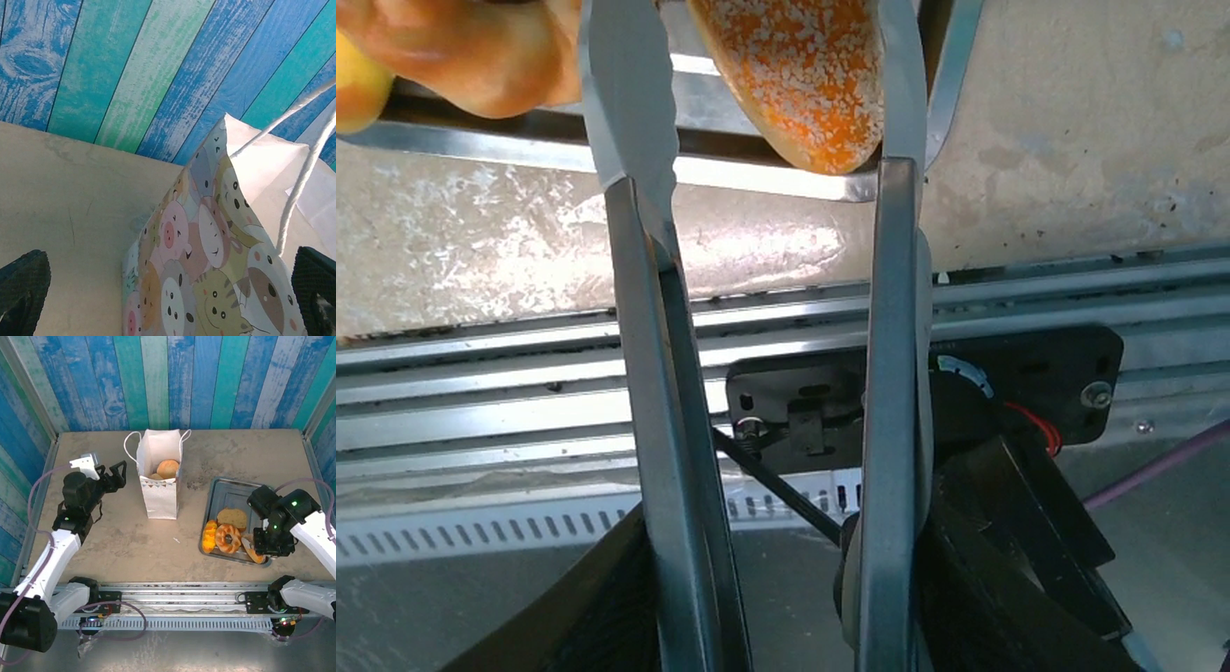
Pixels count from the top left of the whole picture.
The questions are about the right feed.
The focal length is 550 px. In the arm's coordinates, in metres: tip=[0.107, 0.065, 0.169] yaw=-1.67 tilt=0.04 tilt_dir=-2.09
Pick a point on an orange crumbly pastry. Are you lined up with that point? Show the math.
Orange crumbly pastry: pixel (796, 72)
Spot straight below the gripper: (776, 224)
Error right in the image ≈ 0.007 m
Error up in the image ≈ 0.064 m
Image right, in the arm's axes = (cos(yaw), sin(yaw)) = (cos(-1.67), sin(-1.67)) = (-0.099, -0.995)
Image up, in the arm's axes = (-sin(yaw), cos(yaw)) = (0.995, -0.099)
Move = error right · image right + error up · image up = 0.007 · (-0.099, -0.995) + 0.064 · (0.995, -0.099) = (0.063, -0.013) m
New position = tip + move = (0.107, 0.065) + (0.063, -0.013) = (0.170, 0.052) m
Distance to move = √(0.063² + (-0.013)²) = 0.064 m
Lined up (within 0.02 m)? 0.064 ≥ 0.02, so no
